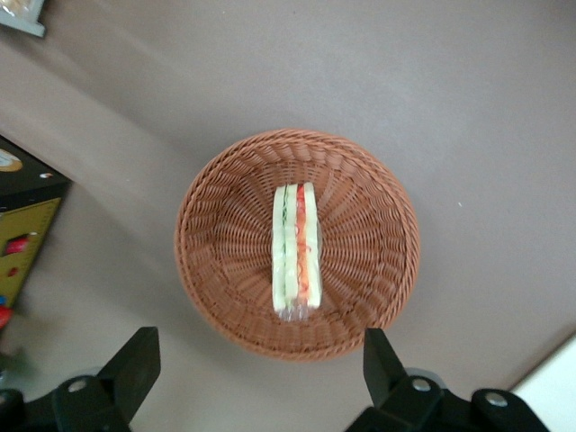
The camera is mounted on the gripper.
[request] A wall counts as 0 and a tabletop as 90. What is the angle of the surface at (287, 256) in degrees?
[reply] 45°
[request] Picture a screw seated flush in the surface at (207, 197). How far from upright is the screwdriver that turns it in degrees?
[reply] 61°
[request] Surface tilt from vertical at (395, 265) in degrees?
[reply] 26°
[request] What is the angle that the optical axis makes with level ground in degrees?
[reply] 75°
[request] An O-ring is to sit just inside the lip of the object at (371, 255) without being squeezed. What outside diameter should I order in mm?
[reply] 274 millimeters
